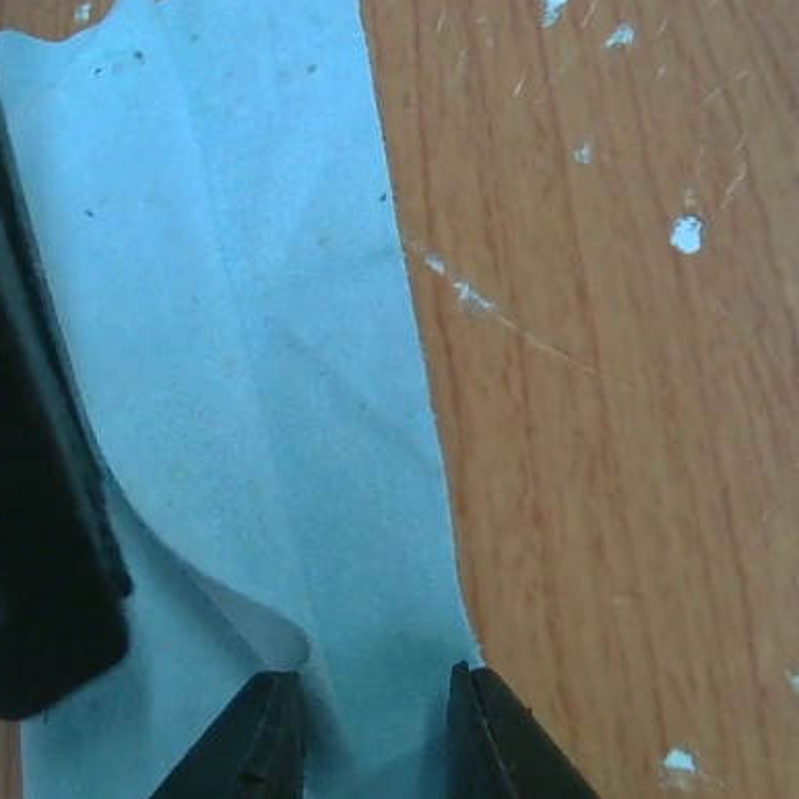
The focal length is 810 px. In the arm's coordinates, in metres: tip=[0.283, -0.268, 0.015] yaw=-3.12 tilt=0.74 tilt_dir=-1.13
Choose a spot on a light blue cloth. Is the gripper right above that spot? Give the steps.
Light blue cloth: at (197, 139)
Spot straight below the gripper: (390, 720)
Offset right in the image ≈ -0.032 m
Offset up in the image ≈ 0.089 m
Image right, in the arm's axes = (cos(yaw), sin(yaw)) = (cos(-3.12), sin(-3.12)) = (-1.000, -0.022)
Image up, in the arm's axes = (-sin(yaw), cos(yaw)) = (0.022, -1.000)
Move = offset right × image right + offset up × image up = -0.032 × (-1.000, -0.022) + 0.089 × (0.022, -1.000) = (0.034, -0.088) m
Goal = tip + move = (0.283, -0.268) + (0.034, -0.088) = (0.317, -0.356) m
Length of the move = √(0.034² + (-0.088)²) = 0.094 m
Lined up (within 0.02 m)? 0.094 ≥ 0.02, so no
